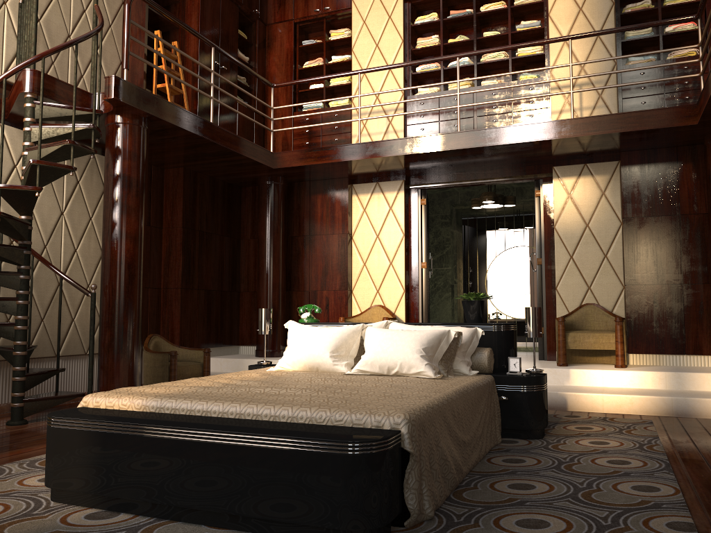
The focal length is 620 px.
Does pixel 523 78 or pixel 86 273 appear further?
pixel 523 78

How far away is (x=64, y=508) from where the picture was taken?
2.24 metres

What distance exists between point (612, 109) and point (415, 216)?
2150 millimetres

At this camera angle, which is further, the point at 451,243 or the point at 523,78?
the point at 451,243

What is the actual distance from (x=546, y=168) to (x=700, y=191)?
1.37 metres

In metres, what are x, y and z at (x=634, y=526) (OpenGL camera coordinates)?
(0.93, -0.86, -2.05)

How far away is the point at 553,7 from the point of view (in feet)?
19.8

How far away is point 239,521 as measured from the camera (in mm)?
2007

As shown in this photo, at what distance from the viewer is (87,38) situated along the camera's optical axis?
412 centimetres

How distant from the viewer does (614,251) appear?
5658mm

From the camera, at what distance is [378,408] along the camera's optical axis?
7.12ft

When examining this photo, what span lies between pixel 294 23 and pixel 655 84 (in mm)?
3989

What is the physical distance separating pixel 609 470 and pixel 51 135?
3928 mm

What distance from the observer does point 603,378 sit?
194 inches

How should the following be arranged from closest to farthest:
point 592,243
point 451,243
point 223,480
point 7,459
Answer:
point 223,480 < point 7,459 < point 592,243 < point 451,243

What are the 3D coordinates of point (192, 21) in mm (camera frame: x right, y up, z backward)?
(-1644, 2472, -6219)

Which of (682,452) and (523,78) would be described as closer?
(682,452)

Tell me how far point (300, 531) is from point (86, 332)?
3.99 meters

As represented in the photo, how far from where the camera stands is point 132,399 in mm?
2497

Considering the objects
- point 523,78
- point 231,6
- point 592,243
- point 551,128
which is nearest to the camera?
point 551,128

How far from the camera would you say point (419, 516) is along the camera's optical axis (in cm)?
207

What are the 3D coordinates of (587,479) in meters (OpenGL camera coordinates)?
(0.99, -0.91, -2.63)

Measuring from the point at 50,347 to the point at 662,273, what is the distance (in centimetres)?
520
